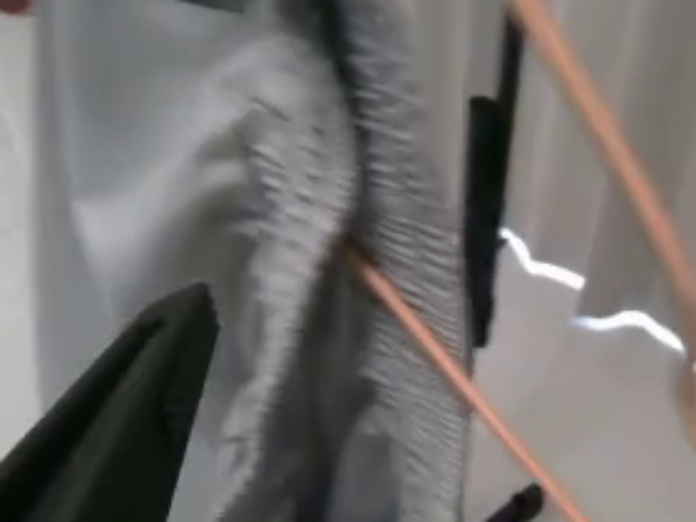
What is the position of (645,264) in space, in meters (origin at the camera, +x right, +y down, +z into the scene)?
(0.570, 0.005, 1.484)

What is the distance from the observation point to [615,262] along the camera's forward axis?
1526 mm

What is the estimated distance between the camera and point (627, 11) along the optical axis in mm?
1291

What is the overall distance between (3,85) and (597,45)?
1.749 meters

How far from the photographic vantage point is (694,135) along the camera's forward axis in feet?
4.313

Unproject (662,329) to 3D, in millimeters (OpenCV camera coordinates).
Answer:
(627, 134, 1530)

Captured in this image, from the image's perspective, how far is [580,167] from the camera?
153.3 cm

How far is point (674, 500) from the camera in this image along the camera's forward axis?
48.56 inches

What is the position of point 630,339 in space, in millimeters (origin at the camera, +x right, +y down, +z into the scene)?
(567, 156, 1549)

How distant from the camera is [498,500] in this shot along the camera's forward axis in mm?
1253

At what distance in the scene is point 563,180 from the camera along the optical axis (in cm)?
159.3

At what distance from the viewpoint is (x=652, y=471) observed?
4.212 feet

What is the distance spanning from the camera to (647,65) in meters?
1.301
